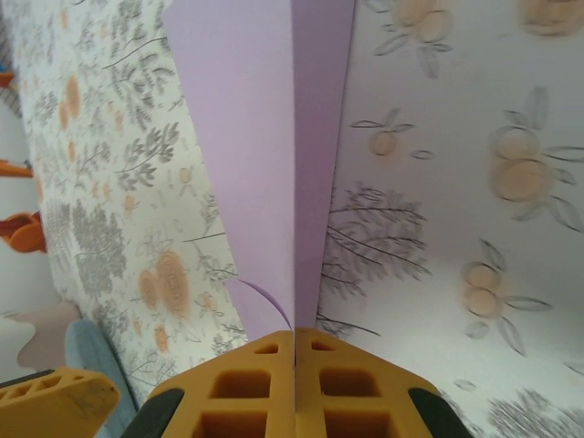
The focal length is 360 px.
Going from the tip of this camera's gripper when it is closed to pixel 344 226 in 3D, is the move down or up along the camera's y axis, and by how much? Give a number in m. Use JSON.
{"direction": "up", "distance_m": 0.031}

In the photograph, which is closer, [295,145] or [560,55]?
[560,55]

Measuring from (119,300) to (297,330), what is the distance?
11.19 inches

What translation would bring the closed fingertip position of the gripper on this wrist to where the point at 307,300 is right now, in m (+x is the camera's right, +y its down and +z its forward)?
(0.005, 0.001, 0.058)

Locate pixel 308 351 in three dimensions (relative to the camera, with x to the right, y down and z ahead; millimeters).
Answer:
(4, 29, 78)

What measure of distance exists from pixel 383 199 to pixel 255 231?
6.8 centimetres

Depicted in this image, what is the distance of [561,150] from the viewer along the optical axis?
0.088 m

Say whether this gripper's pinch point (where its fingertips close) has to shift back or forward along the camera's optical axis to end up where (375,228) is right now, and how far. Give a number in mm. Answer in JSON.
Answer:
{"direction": "forward", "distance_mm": 34}

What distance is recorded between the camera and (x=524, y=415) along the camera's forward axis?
0.102 m

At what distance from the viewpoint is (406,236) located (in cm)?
12.0

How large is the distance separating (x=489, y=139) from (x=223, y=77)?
4.85 inches

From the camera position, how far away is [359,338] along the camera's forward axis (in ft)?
0.459

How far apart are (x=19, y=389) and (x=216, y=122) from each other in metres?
0.159

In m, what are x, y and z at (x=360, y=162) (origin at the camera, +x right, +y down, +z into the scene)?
(0.024, -0.020, 0.128)

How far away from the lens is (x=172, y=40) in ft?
0.663

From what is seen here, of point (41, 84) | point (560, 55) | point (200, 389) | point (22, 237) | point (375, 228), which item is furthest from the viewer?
point (22, 237)

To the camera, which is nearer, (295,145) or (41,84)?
(295,145)

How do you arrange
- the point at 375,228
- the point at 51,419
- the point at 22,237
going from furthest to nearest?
1. the point at 22,237
2. the point at 51,419
3. the point at 375,228

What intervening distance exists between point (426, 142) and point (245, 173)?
86mm

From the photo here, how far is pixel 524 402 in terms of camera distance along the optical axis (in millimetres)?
101

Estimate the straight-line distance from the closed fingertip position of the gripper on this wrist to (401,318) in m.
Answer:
0.049

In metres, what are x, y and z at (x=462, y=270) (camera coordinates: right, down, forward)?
(0.051, 0.016, 0.109)

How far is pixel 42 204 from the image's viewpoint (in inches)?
19.14

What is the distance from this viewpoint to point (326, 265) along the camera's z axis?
147mm

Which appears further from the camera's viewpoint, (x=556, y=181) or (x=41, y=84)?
(x=41, y=84)

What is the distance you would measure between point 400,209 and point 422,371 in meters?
0.056

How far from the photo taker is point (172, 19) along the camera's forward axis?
0.199 meters
